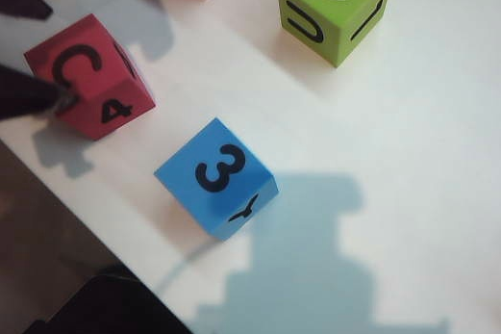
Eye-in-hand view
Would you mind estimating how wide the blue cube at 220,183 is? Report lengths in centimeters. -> 6.2 centimeters, roughly.
